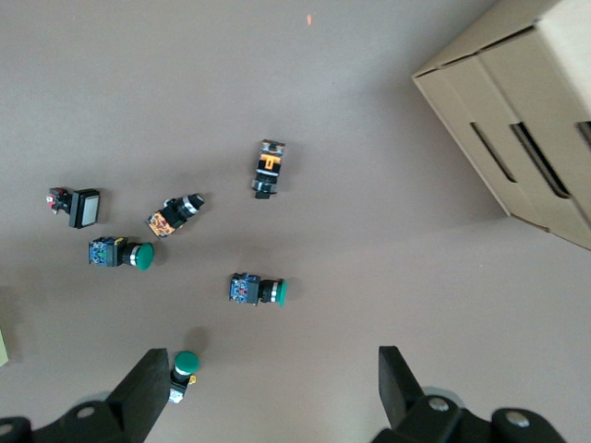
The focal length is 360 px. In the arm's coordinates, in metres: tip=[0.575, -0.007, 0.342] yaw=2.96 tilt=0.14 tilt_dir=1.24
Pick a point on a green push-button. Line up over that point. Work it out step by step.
Green push-button: pixel (184, 368)
Spot straight below the gripper: (292, 203)
Offset right in the picture ≈ -0.166 m
Offset up in the picture ≈ -0.243 m
Picture right, in the arm's axes = (cos(yaw), sin(yaw)) = (cos(2.96), sin(2.96)) = (-0.984, 0.181)
Picture up, in the arm's axes = (-sin(yaw), cos(yaw)) = (-0.181, -0.984)
Move = offset right * picture right + offset up * picture up = -0.166 * (-0.984, 0.181) + (-0.243) * (-0.181, -0.984) = (0.207, 0.209) m
Target = tip + move = (0.575, -0.007) + (0.207, 0.209) = (0.782, 0.202) m
Length of the move = sqrt(0.207^2 + 0.209^2) = 0.294 m
Lined up before moving (within 0.02 m)? 0.294 >= 0.02, so no
